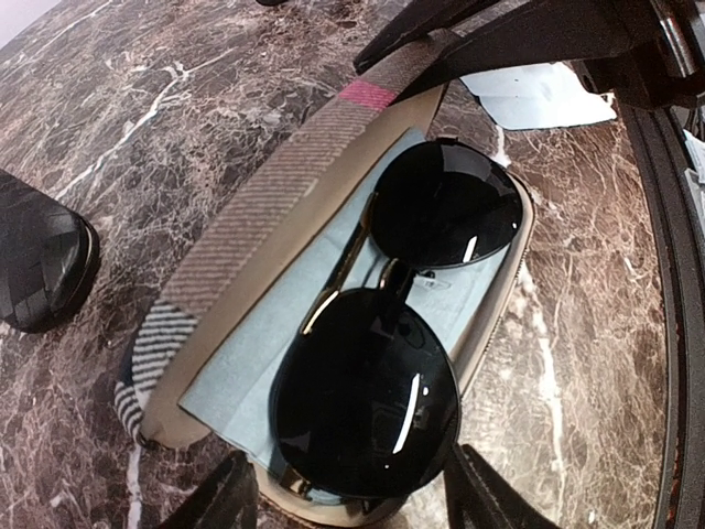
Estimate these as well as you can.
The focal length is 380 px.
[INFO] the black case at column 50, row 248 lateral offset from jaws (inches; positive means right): -5
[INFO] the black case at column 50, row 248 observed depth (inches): 5
